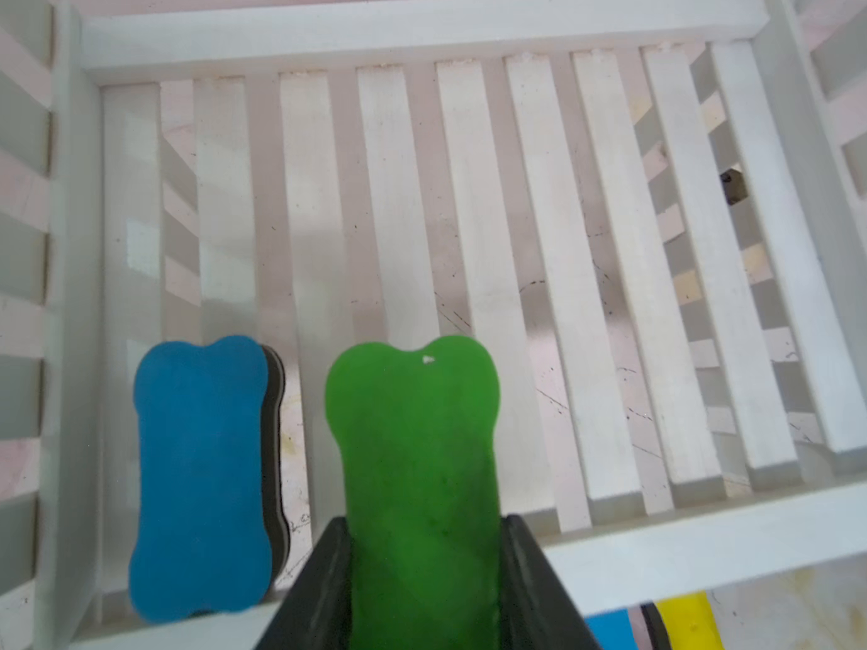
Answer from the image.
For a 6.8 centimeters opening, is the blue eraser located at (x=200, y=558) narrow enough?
Yes.
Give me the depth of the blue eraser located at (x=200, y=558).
4.5 inches.
